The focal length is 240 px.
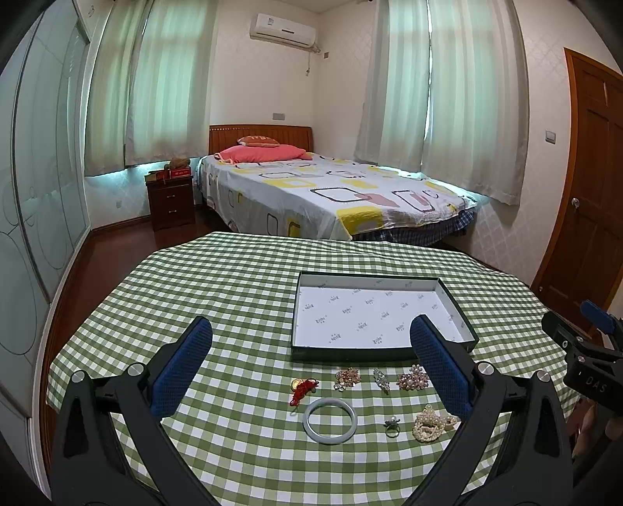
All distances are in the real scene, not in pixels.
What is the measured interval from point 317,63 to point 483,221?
9.078 ft

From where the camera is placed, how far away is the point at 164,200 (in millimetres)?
1876

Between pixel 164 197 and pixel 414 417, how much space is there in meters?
2.314

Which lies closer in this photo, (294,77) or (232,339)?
(232,339)

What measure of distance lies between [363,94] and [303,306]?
2530 mm

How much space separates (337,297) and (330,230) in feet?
1.170

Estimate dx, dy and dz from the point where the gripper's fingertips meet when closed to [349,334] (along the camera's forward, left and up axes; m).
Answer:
(0.268, -0.065, -0.111)

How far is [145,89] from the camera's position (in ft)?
4.795

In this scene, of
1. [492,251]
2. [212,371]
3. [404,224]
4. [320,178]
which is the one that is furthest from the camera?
[492,251]

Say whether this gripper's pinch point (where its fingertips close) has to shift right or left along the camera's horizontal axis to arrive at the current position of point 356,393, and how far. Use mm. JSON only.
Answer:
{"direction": "right", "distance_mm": 63}

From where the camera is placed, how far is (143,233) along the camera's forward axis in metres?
1.875

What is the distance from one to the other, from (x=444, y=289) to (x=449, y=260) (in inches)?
9.77

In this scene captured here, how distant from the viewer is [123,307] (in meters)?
0.385

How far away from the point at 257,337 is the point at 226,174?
1498mm

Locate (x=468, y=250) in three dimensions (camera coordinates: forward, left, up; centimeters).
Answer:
(169.9, -130.2, 0.3)

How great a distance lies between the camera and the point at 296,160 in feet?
7.660

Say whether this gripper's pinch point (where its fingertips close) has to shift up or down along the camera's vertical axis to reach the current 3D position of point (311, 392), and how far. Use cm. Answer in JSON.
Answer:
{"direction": "down", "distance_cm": 16.3}

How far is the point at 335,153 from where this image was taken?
2.731m

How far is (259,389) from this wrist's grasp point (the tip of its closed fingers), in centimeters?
23.6

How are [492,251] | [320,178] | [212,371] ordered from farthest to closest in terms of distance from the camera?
[492,251]
[320,178]
[212,371]

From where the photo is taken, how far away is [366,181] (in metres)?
1.412

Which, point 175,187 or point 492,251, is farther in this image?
point 175,187

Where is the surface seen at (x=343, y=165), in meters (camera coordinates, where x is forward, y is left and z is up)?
(2.100, -0.290, 0.784)

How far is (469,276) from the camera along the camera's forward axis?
1.950 feet

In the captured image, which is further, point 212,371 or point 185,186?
point 185,186

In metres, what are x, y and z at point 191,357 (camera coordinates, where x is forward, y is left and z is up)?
(0.086, 0.051, -0.045)

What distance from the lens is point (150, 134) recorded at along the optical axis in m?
1.736
